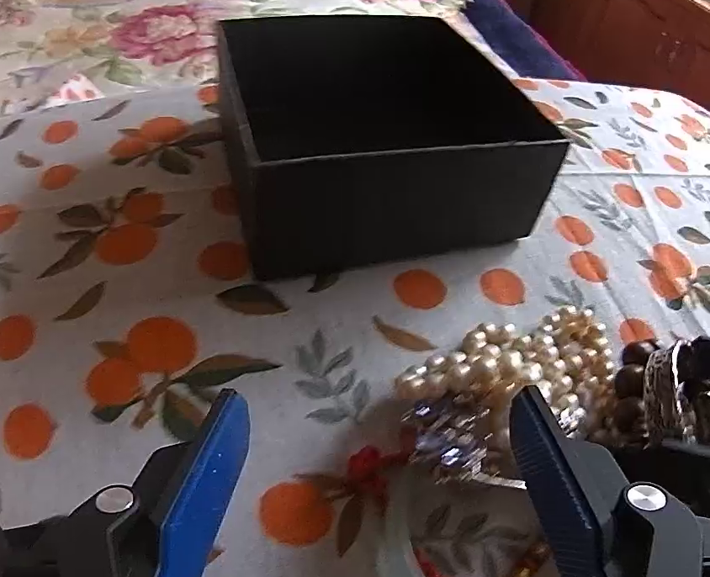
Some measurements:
Camera-wise, the spot at (272, 44) or the spot at (260, 189), which is closer? -> It looks like the spot at (260, 189) is nearer.
Camera-wise, the spot at (269, 457) or the spot at (651, 67), which is closer? -> It looks like the spot at (269, 457) is nearer.
Camera-wise, the spot at (330, 202) or the spot at (82, 174), which is closer? -> It looks like the spot at (330, 202) is nearer.
Distance of the spot at (82, 174) relative to the spot at (272, 44) in cm? -> roughly 11.5 centimetres
The spot at (269, 457) is how far from the spot at (252, 239) in cm? -> I'd say 7.5 centimetres.
How far does the camera sit from the spot at (252, 239) in cm? -> Estimated at 18.0 centimetres.
Can you estimate how far the spot at (651, 67) is from the spot at (260, 189) in cm? -> approx 156.2 centimetres
